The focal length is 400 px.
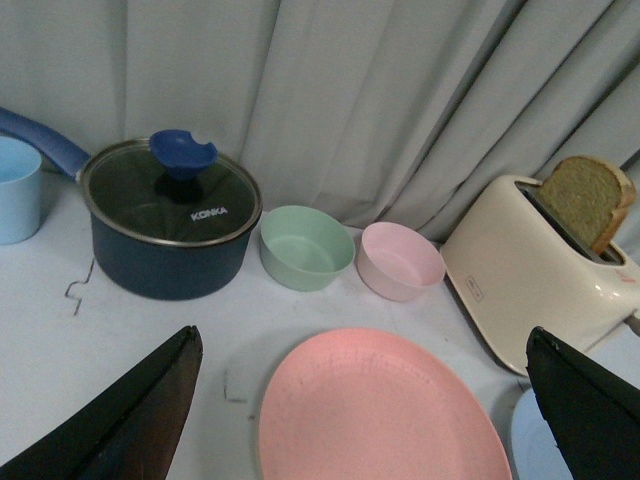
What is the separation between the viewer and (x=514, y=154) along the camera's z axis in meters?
0.51

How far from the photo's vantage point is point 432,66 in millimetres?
417

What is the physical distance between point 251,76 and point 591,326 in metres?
0.43

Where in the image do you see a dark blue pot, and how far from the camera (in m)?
[165, 260], 0.352 m

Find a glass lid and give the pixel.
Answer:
(170, 195)

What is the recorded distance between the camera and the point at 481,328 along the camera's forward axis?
19.82 inches

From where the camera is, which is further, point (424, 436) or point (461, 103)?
point (461, 103)

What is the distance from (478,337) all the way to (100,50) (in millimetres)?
532

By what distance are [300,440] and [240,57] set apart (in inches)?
14.00

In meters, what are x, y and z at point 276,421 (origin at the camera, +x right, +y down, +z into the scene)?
(-0.036, 0.146, 0.330)

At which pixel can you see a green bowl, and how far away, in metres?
(305,247), 0.527 metres

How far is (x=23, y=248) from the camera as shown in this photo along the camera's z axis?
393 mm

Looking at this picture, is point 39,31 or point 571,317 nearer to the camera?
point 39,31

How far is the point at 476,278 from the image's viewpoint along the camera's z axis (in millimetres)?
522

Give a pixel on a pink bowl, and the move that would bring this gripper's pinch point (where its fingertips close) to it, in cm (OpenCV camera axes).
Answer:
(400,260), offset (10.5, 0.0, 46.6)

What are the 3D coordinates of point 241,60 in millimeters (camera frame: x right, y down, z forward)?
(-77, -181, 388)

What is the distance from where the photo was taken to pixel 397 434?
0.37 metres

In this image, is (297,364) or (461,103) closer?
(297,364)

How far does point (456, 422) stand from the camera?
0.39 meters

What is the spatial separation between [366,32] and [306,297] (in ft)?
0.93

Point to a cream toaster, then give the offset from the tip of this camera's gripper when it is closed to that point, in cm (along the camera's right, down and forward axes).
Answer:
(530, 280), offset (22.9, 1.8, 34.6)

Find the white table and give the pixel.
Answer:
(60, 350)

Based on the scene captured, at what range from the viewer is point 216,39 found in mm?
370
